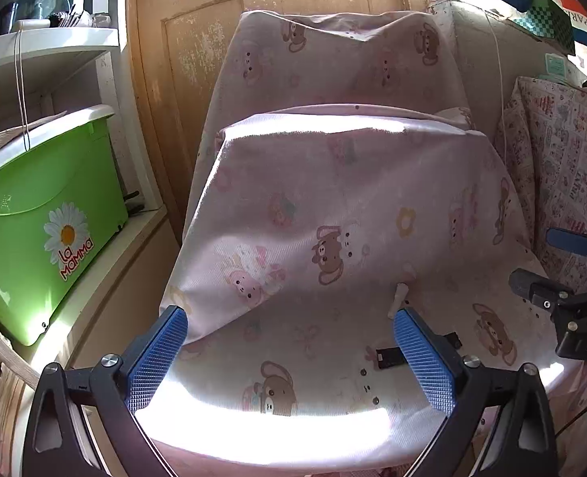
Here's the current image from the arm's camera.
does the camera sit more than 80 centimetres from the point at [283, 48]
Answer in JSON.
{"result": false}
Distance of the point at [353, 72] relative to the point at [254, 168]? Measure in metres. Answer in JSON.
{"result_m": 0.267}
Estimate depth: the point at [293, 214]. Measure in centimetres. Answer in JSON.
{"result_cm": 23.2}
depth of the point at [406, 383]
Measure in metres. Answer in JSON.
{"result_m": 0.193}
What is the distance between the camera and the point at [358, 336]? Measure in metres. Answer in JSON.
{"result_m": 0.247}
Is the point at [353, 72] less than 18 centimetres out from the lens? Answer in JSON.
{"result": false}
